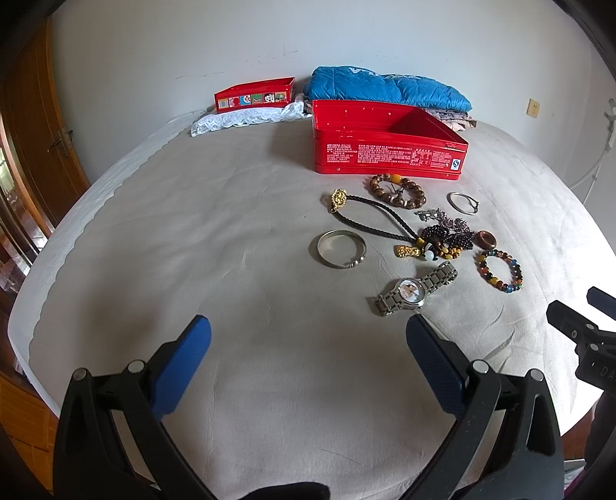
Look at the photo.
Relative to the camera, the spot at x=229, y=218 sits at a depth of 28.0 cm.
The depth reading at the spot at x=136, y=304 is 19.8 cm.
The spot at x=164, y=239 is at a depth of 26.3 cm.
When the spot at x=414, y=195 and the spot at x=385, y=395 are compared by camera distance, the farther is the spot at x=414, y=195.
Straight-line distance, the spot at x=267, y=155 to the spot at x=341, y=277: 28.4 cm.
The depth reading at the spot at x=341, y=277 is 21.6 cm.
